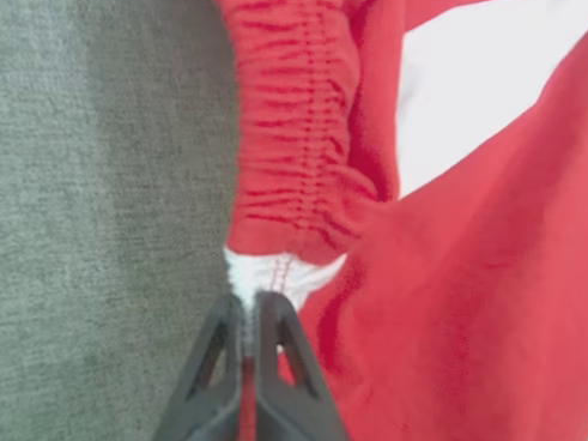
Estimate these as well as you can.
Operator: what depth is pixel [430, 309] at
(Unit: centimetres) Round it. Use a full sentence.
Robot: The distance between the lens and pixel [430, 309] is 16 cm.
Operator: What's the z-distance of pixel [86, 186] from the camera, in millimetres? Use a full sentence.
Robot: The range from the camera to pixel [86, 186] is 130 mm.
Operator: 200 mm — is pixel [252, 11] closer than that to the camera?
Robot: yep
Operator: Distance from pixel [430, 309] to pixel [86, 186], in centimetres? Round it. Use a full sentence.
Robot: Pixel [86, 186] and pixel [430, 309] sit about 10 cm from each other.
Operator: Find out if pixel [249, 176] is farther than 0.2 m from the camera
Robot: nope
